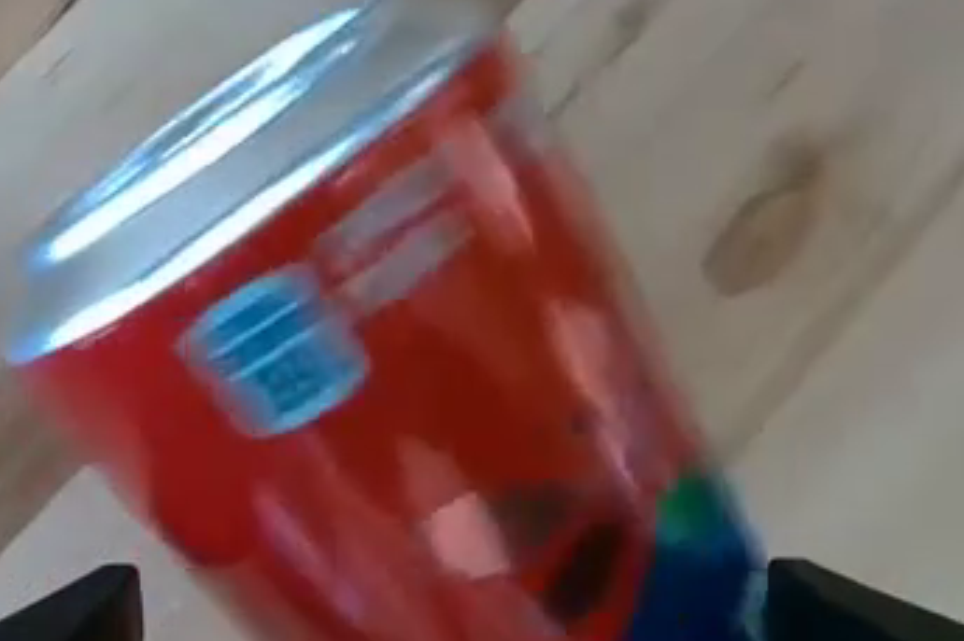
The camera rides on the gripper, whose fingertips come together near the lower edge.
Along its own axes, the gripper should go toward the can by 1.4cm left and 3.5cm up.
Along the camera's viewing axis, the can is 8.7cm out.
